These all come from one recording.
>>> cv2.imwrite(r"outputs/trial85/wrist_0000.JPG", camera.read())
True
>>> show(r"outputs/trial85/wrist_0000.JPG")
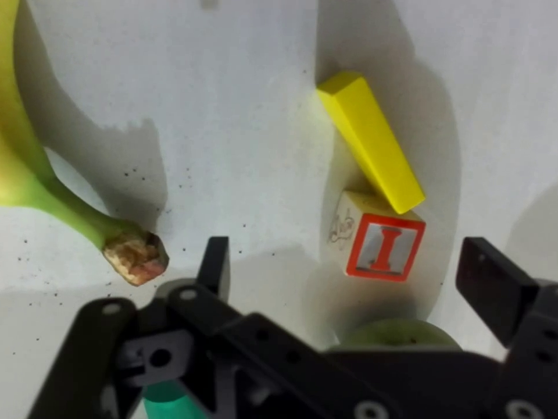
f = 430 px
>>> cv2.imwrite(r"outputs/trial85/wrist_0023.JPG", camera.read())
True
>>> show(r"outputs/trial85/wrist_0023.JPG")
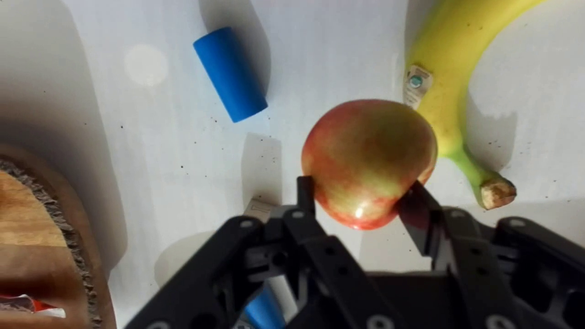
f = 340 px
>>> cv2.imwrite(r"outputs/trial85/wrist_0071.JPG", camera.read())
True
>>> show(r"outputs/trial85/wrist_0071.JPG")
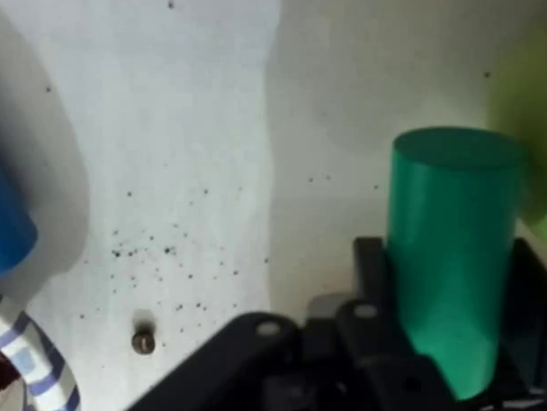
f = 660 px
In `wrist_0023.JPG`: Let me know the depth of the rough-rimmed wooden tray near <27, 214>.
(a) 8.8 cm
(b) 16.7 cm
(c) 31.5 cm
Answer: c
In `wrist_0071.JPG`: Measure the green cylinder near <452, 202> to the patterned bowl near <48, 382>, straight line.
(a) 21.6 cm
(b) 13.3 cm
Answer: b
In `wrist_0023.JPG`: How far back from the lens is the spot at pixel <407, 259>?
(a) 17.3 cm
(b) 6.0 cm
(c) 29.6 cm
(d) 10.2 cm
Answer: c
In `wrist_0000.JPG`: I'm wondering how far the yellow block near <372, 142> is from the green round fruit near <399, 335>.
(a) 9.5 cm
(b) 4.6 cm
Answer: a
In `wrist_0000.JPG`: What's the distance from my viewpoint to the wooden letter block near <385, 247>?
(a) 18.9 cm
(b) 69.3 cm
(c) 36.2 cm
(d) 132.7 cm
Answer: a
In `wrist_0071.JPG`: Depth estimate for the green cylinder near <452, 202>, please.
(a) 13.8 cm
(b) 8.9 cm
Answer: a
